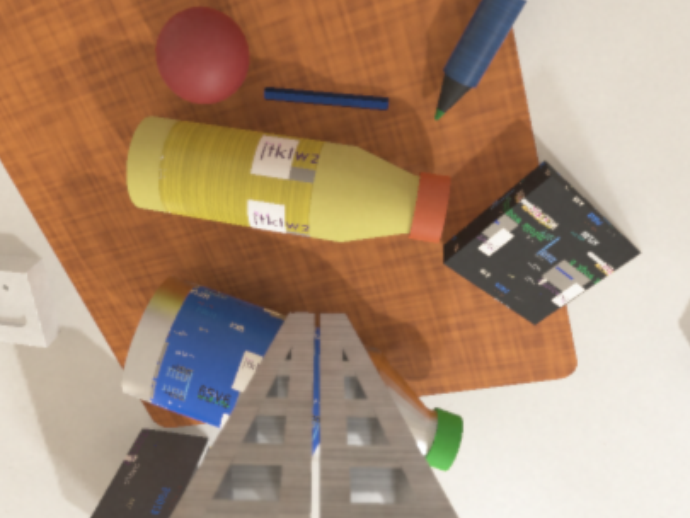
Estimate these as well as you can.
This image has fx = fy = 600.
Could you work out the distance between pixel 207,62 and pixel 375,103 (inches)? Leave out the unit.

3.0

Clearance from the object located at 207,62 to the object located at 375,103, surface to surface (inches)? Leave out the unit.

0.5

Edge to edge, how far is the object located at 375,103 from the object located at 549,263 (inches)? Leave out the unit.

2.6

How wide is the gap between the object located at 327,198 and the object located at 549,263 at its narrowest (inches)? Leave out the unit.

0.5

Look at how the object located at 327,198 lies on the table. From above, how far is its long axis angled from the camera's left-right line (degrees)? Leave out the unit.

7

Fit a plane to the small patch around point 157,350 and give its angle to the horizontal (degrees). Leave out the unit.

33

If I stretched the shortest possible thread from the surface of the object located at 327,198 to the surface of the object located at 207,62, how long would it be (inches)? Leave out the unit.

0.4

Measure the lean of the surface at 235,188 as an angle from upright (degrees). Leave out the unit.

79

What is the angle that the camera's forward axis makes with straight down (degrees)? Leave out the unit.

31

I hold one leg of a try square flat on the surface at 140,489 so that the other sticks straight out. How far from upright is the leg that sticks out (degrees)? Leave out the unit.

90

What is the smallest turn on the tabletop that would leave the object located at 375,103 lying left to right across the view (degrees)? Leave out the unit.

4

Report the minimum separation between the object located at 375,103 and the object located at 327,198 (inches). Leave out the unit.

0.6

